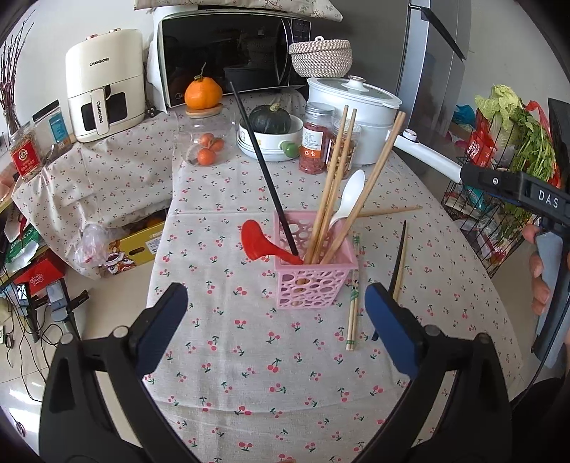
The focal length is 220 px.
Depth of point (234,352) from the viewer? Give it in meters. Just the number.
0.215

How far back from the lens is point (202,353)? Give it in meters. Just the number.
0.209

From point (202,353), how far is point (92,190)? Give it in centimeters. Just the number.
51.6

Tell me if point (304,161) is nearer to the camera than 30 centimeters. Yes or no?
no

